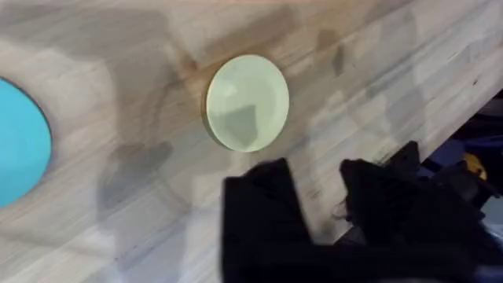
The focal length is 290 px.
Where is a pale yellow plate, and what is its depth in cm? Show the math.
Pixel: (247, 98)
Opposite edges: (247, 55), (247, 152)
Size in pixels = 152 - 55 = 97 px
True size ≈ 11.7 cm
Distance = focal length × true size / size in pixels = 290 × 11.7 / 97 = 35.0 cm
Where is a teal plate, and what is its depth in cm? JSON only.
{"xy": [25, 132], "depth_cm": 23.8}
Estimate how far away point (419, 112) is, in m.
0.551
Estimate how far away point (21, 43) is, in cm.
23.1
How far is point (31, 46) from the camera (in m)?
0.234
